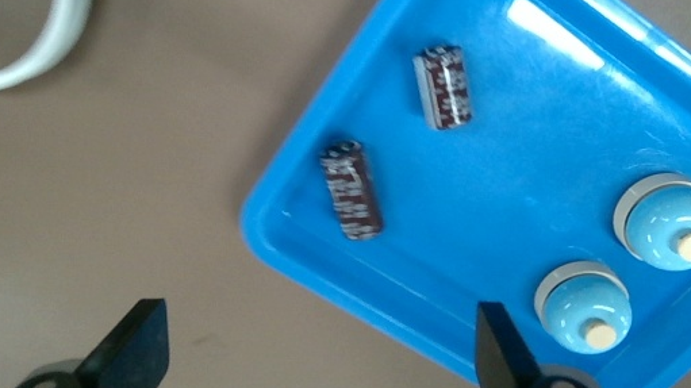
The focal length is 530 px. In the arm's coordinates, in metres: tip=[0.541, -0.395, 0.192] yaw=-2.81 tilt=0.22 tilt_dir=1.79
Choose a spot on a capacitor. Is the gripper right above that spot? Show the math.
Capacitor: at (342, 160)
Where the gripper would land: (344, 140)
Gap right in the picture: about 0.000 m
Gap up in the picture: about -0.007 m
Picture right, in the arm's axes = (cos(yaw), sin(yaw)) = (cos(-2.81), sin(-2.81)) = (-0.946, -0.326)
Picture up, in the arm's axes = (-sin(yaw), cos(yaw)) = (0.326, -0.946)
Move = gap right * picture right + gap up * picture up = 0.000 * (-0.946, -0.326) + (-0.007) * (0.326, -0.946) = (-0.002, 0.007) m
Goal = tip + move = (0.541, -0.395) + (-0.002, 0.007) = (0.539, -0.388) m
Distance to move = sqrt((-0.002)^2 + 0.007^2) = 0.007 m
Lined up (within 0.02 m)? 0.007 < 0.02, so yes
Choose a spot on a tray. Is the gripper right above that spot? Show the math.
Tray: at (591, 102)
Where the gripper would land: (344, 140)
Gap right in the picture: about 0.161 m
Gap up in the picture: about 0.022 m
Picture right, in the arm's axes = (cos(yaw), sin(yaw)) = (cos(-2.81), sin(-2.81)) = (-0.946, -0.326)
Picture up, in the arm's axes = (-sin(yaw), cos(yaw)) = (0.326, -0.946)
Move = gap right * picture right + gap up * picture up = 0.161 * (-0.946, -0.326) + 0.022 * (0.326, -0.946) = (-0.145, -0.073) m
Goal = tip + move = (0.541, -0.395) + (-0.145, -0.073) = (0.396, -0.468) m
Distance to move = sqrt((-0.145)^2 + (-0.073)^2) = 0.162 m
Lined up (within 0.02 m)? 0.162 >= 0.02, so no
